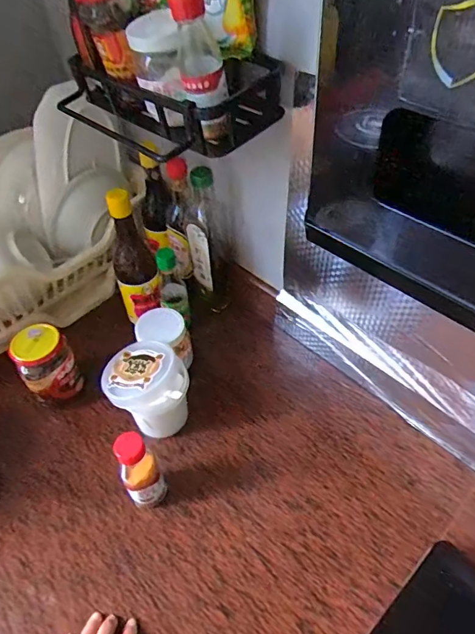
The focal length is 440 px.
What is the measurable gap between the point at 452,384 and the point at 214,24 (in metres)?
0.513

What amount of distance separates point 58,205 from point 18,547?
494 millimetres

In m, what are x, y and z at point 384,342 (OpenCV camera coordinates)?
(0.208, 0.037, 0.626)

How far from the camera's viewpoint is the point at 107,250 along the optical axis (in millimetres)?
768

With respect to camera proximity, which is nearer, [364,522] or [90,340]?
[364,522]

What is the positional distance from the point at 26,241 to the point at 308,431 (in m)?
0.531

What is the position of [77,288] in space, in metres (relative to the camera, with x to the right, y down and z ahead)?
(-0.284, -0.050, 0.774)

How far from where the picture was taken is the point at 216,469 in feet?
1.961

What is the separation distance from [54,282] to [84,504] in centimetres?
35.5

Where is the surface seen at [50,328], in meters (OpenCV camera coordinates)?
(-0.263, 0.016, 0.615)

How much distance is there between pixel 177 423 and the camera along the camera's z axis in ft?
2.059

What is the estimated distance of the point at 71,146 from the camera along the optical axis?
0.683m

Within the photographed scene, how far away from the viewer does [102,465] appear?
602 mm

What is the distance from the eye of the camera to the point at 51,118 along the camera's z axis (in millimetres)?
649

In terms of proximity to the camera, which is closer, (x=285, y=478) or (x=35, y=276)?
(x=285, y=478)

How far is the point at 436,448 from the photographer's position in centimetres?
61.8

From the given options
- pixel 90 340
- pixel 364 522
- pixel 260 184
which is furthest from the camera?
pixel 90 340

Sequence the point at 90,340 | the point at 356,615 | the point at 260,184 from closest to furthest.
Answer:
1. the point at 356,615
2. the point at 260,184
3. the point at 90,340

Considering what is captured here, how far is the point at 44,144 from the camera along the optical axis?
0.662m

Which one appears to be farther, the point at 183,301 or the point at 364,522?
the point at 183,301

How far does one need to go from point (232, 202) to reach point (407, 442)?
0.435 m

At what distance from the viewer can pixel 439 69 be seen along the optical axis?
312mm

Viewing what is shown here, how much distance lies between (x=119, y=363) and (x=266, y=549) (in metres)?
0.304
